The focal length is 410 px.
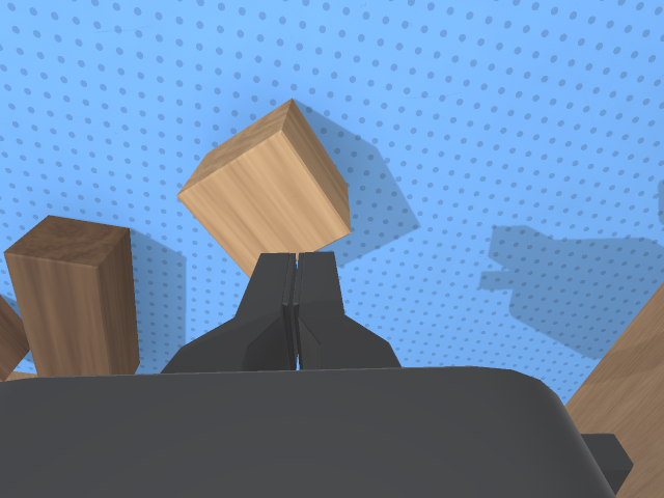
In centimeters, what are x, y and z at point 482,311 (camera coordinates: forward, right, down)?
(30.0, 11.0, 4.6)

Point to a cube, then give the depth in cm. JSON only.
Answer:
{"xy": [270, 191], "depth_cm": 18.5}

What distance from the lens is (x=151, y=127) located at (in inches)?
8.94

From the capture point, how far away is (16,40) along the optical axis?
0.20 m

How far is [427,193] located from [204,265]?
152mm

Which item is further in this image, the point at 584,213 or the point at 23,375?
the point at 23,375

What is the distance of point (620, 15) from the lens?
0.651 ft

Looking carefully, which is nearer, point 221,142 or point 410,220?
point 221,142

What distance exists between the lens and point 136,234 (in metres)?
0.26

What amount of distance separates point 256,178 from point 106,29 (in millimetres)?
110

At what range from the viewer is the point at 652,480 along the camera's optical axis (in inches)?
64.70

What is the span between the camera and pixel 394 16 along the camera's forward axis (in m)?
0.20

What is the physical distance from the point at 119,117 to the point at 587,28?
24.4cm

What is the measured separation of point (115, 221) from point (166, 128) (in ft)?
0.24

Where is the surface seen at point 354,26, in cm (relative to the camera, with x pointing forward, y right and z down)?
(20.1, 1.1, -10.8)

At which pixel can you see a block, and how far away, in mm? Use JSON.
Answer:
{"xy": [76, 297], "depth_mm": 235}

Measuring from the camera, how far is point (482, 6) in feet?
0.64

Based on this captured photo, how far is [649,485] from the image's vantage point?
5.447 feet

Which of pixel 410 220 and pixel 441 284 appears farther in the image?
pixel 441 284
